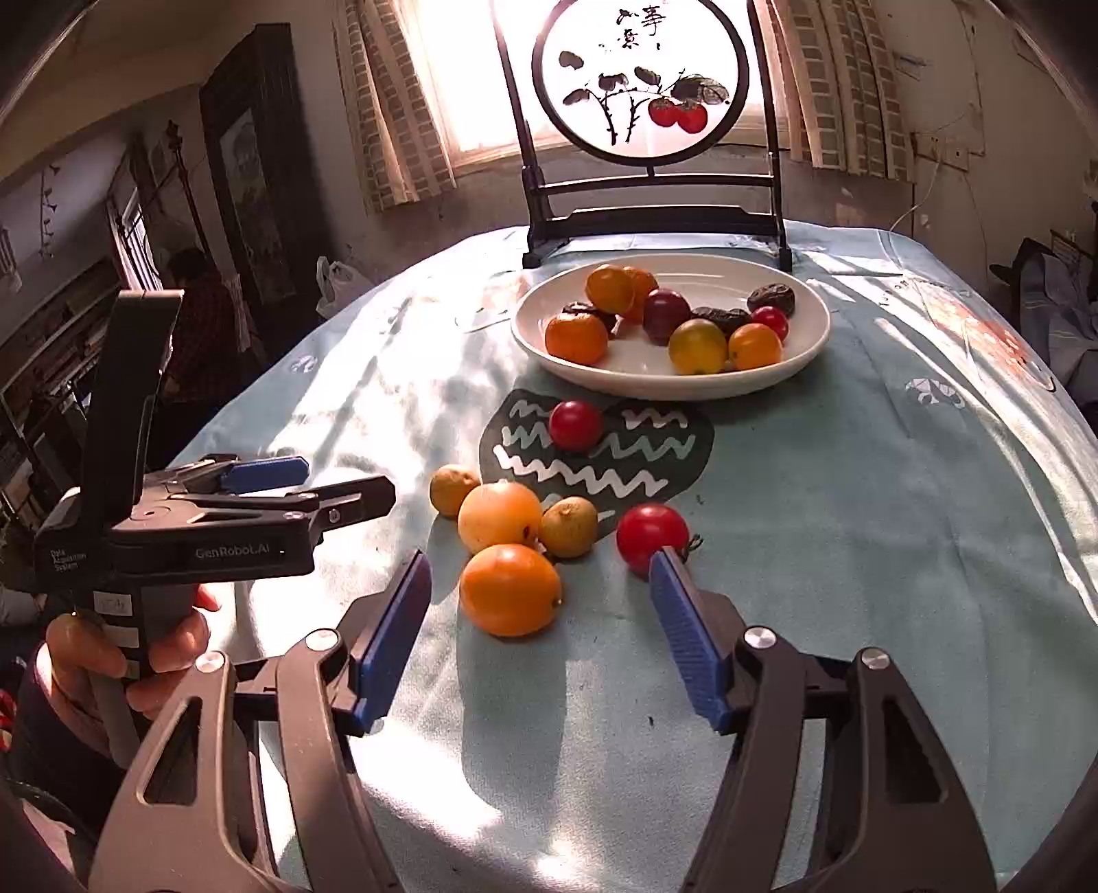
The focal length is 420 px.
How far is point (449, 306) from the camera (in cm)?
47.1
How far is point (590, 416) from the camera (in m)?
0.238
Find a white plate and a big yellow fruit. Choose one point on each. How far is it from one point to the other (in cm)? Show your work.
White plate: pixel (658, 385), depth ~ 22.5 cm
Big yellow fruit: pixel (500, 517), depth ~ 18.1 cm
Gap in the image plane ~ 10.4 cm
Depth gap = 22.5 - 18.1 = 4.4 cm
Total distance = sqrt(gap in the image plane**2 + depth gap**2) = sqrt(10.4**2 + 4.4**2) = 11.3 cm
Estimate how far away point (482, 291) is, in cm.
49.1
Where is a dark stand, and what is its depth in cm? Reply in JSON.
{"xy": [651, 225], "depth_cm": 51.6}
